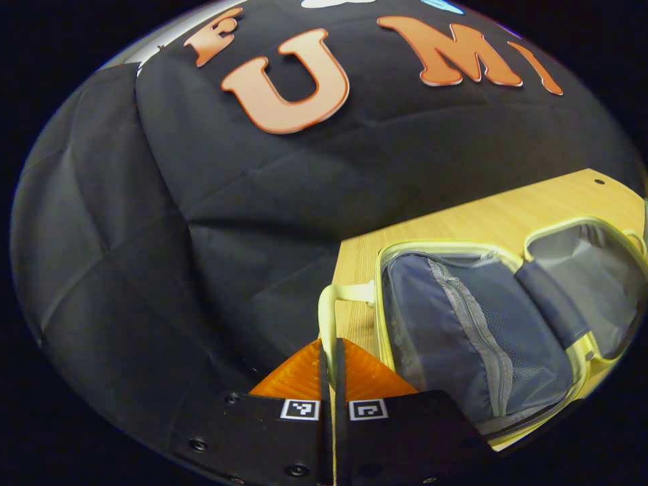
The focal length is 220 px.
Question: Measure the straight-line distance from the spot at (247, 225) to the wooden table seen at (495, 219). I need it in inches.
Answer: About 27.0 in

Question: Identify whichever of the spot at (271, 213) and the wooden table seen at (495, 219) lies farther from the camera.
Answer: The spot at (271, 213)

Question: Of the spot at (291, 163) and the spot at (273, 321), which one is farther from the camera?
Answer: The spot at (273, 321)

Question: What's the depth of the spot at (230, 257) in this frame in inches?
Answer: About 24.6 in

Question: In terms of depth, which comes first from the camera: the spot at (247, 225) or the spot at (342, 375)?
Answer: The spot at (342, 375)

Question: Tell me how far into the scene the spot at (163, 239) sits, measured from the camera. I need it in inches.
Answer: About 20.0 in

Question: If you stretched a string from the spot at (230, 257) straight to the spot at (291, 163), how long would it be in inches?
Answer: About 14.3 in

